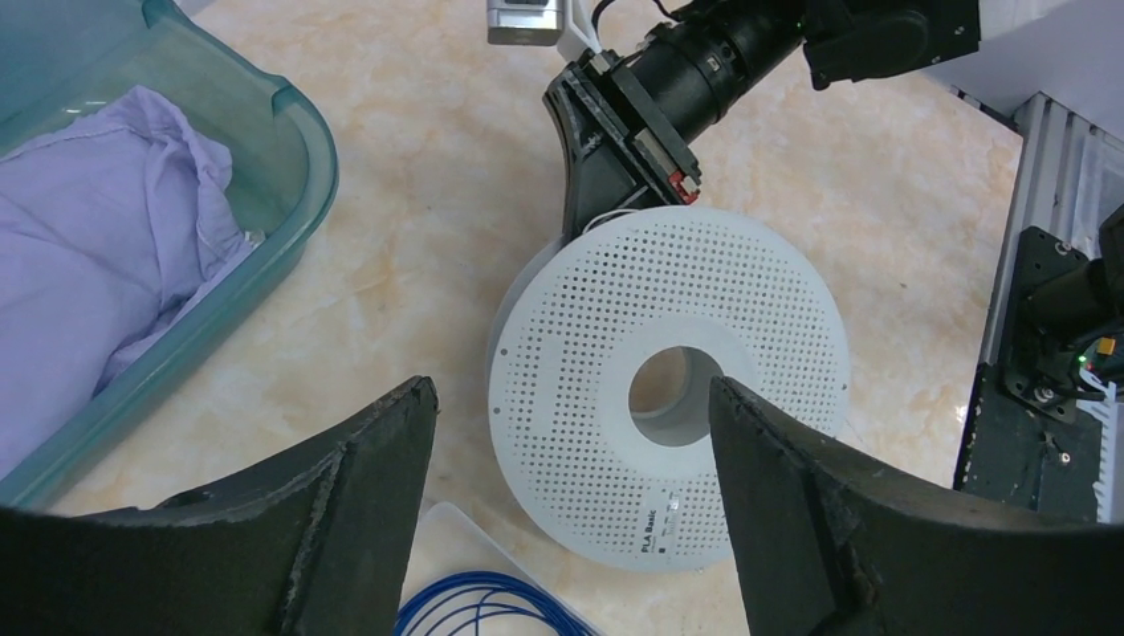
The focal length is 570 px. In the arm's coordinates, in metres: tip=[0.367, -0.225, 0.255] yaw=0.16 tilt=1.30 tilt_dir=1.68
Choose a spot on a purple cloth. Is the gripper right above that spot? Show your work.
Purple cloth: pixel (122, 241)
Where the gripper would land: (523, 481)
Gap right in the picture ≈ -0.223 m
Gap up in the picture ≈ 0.121 m
Picture right, in the arm's axes = (cos(yaw), sin(yaw)) = (cos(0.16), sin(0.16)) = (0.987, 0.159)
Picture up, in the arm's axes = (-sin(yaw), cos(yaw)) = (-0.159, 0.987)
Move = gap right × picture right + gap up × picture up = -0.223 × (0.987, 0.159) + 0.121 × (-0.159, 0.987) = (-0.239, 0.084) m
Goal = tip + move = (0.367, -0.225) + (-0.239, 0.084) = (0.128, -0.141) m
Distance to move = √((-0.239)² + 0.084²) = 0.253 m
Lined up (within 0.02 m)? 0.253 ≥ 0.02, so no
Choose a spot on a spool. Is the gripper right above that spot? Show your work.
Spool: pixel (680, 278)
Where the gripper would land: (523, 481)
Gap right in the picture ≈ 0.073 m
Gap up in the picture ≈ 0.094 m
Picture right, in the arm's axes = (cos(yaw), sin(yaw)) = (cos(0.16), sin(0.16)) = (0.987, 0.159)
Picture up, in the arm's axes = (-sin(yaw), cos(yaw)) = (-0.159, 0.987)
Move = gap right × picture right + gap up × picture up = 0.073 × (0.987, 0.159) + 0.094 × (-0.159, 0.987) = (0.057, 0.104) m
Goal = tip + move = (0.367, -0.225) + (0.057, 0.104) = (0.424, -0.121) m
Distance to move = √(0.057² + 0.104²) = 0.119 m
Lined up (within 0.02 m)? 0.119 ≥ 0.02, so no
